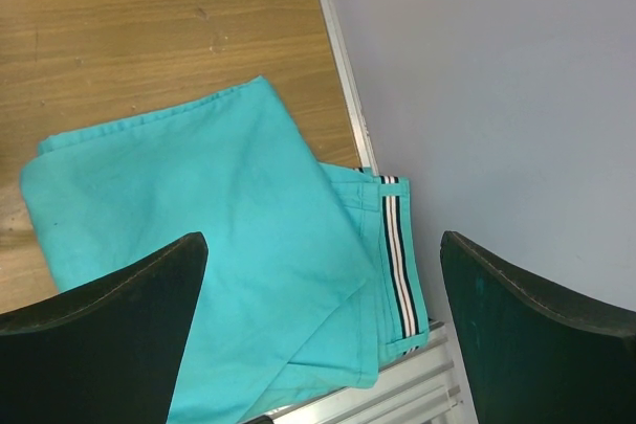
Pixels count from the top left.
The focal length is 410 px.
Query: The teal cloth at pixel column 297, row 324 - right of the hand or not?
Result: no
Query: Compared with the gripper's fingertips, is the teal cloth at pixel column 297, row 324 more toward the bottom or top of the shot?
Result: bottom
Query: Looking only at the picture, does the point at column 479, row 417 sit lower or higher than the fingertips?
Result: lower
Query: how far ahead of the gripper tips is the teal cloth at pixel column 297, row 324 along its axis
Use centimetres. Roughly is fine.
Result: 7
